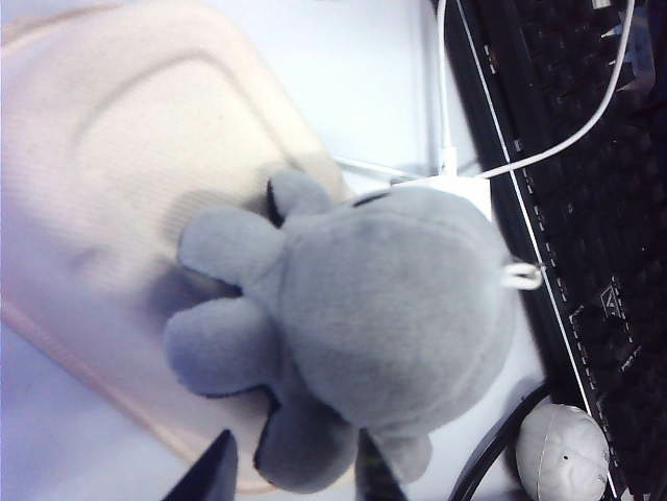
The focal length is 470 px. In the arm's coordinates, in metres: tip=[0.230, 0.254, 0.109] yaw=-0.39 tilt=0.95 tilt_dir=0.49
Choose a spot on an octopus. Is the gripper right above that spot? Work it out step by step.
Octopus: at (385, 313)
Going straight down, the gripper lands at: (287, 430)
Gap right in the picture: about 0.008 m
Gap up in the picture: about 0.024 m
Picture right, in the arm's axes = (cos(yaw), sin(yaw)) = (cos(-0.39), sin(-0.39)) = (0.925, -0.380)
Picture up, in the arm's axes = (-sin(yaw), cos(yaw)) = (0.380, 0.925)
Move = gap right * picture right + gap up * picture up = 0.008 * (0.925, -0.380) + 0.024 * (0.380, 0.925) = (0.017, 0.019) m
Target = tip + move = (0.230, 0.254) + (0.017, 0.019) = (0.247, 0.273) m
Distance to move = sqrt(0.017^2 + 0.019^2) = 0.025 m
Lined up (within 0.02 m)? 0.025 >= 0.02, so no
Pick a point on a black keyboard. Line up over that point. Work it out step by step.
Black keyboard: at (584, 157)
Going straight down, the gripper lands at: (287, 430)
Gap right in the picture: about 0.233 m
Gap up in the picture: about 0.119 m
Picture right, in the arm's axes = (cos(yaw), sin(yaw)) = (cos(-0.39), sin(-0.39)) = (0.925, -0.380)
Picture up, in the arm's axes = (-sin(yaw), cos(yaw)) = (0.380, 0.925)
Move = gap right * picture right + gap up * picture up = 0.233 * (0.925, -0.380) + 0.119 * (0.380, 0.925) = (0.261, 0.022) m
Target = tip + move = (0.230, 0.254) + (0.261, 0.022) = (0.491, 0.276) m
Distance to move = sqrt(0.261^2 + 0.022^2) = 0.262 m
Already lined up (within 0.02 m)? 0.262 >= 0.02, so no
